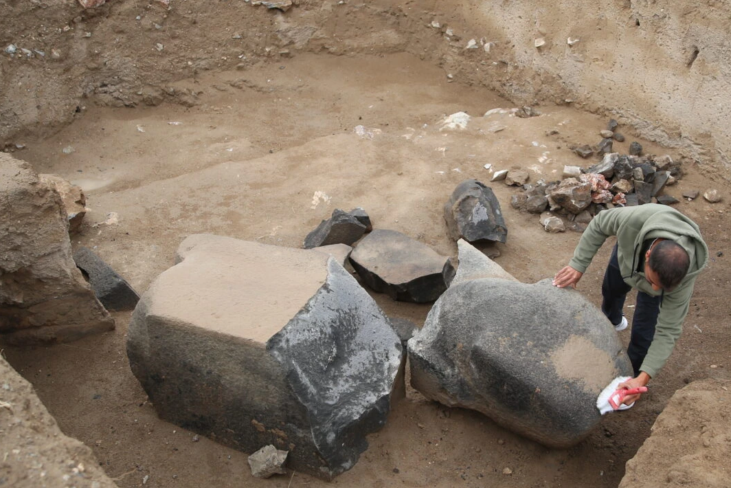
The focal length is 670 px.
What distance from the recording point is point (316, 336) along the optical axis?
3.06 metres

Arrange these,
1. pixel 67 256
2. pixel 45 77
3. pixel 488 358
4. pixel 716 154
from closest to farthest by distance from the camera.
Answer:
pixel 488 358 < pixel 67 256 < pixel 716 154 < pixel 45 77

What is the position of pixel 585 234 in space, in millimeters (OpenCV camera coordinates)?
(1109, -50, 3263)

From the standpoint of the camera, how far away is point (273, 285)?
3.23 m

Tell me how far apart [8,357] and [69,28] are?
11.8ft

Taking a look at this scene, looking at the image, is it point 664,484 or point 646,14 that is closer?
point 664,484

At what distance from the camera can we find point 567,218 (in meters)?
5.18

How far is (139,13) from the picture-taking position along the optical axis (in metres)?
6.71

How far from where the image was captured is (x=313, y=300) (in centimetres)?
312

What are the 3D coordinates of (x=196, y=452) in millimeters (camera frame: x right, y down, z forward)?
(-829, 1030, 3412)

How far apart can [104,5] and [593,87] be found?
4.71 metres

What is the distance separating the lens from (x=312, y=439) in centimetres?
308

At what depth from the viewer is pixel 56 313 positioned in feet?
13.2

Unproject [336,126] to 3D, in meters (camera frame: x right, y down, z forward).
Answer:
(-0.28, -1.18, 6.71)

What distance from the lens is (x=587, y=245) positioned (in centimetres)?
323

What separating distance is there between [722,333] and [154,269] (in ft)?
12.6

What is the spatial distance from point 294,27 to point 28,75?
259cm

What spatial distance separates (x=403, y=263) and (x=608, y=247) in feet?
5.40

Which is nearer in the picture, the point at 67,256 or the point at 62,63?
the point at 67,256

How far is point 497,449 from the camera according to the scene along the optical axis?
3.37 metres

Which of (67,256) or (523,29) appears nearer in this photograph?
(67,256)

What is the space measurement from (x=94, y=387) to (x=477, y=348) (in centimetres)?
216

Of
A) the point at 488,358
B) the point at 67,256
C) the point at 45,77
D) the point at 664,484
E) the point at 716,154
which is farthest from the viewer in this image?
the point at 45,77
